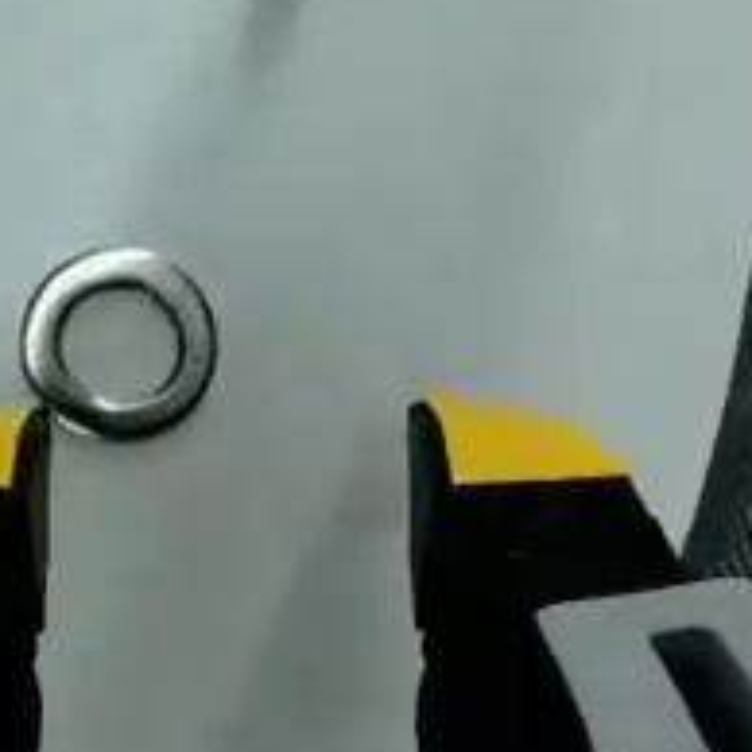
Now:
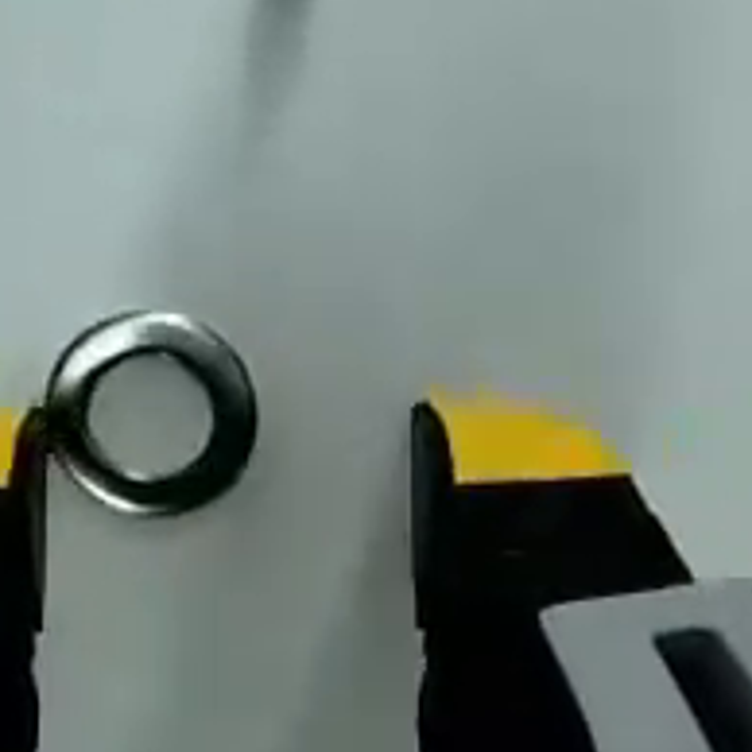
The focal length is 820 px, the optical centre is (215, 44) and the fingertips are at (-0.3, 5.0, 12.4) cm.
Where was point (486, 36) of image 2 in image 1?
[453, 45]
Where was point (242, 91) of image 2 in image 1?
[234, 65]
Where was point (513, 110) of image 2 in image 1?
[471, 113]
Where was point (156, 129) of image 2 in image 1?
[153, 87]
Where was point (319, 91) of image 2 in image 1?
[307, 74]
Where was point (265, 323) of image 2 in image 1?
[237, 275]
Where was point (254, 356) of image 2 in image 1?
[219, 301]
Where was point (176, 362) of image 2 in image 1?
[146, 297]
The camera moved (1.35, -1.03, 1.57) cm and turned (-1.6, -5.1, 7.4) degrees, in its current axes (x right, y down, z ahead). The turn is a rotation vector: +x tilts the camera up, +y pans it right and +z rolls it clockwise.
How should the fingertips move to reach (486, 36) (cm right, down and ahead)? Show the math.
Match in image 1: (453, 45)
Lens distortion: small
Without the rotation = (453, 45) rotated by (1.6, 5.1, -7.4) degrees = (531, -15)
Disparity in y = -15 − 36 = -51 px
Pixels from centre = -15 − 44 = -59 px
Depth = (focal length × move down − pixels from centre × move ahead) ÷ disparity = (820 × (-1.03) − (-59) × 1.57) ÷ (-51) = (-844.6 − (-92.63)) ÷ (-51) = -751.97 ÷ (-51) = 14.7 cm
Right of the camera ≈ 5.1 cm
Down from the camera ≈ -0.1 cm
Offset = (right, down, depth) − fingertips = (5.1, -0.1, 14.7) − (-0.3, 5.0, 12.4) = (5.4, -5.1, 2.3) cm
Would closing now pinch that exact spot? no
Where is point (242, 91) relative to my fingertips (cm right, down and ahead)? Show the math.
Match in image 1: (234, 65)
Lens distortion: small
Without the rotation = (234, 65) rotated by (1.6, 5.1, -7.4) degrees = (308, 35)
Disparity in x = 308 − 242 = 66 px
Pixels from centre = 308 − 215 = 93 px
Depth = (focal length × move right − pixels from centre × move ahead) ÷ disparity = (820 × 1.35 − 93 × 1.57) ÷ 66 = (1107 − 146.01) ÷ 66 = 960.99 ÷ 66 = 14.6 cm
Right of the camera = (x − centre x) × depth ÷ focal length = (242 − 215) × 14.6 ÷ 820 = 0.5 cm
Down from the camera = (y − centre y) × depth ÷ focal length = (91 − 44) × 14.6 ÷ 820 = 0.8 cm
Offset = (right, down, depth) − fingertips = (0.5, 0.8, 14.6) − (-0.3, 5.0, 12.4) = (0.8, -4.2, 2.2) cm
Would closing now pinch that exact spot? no
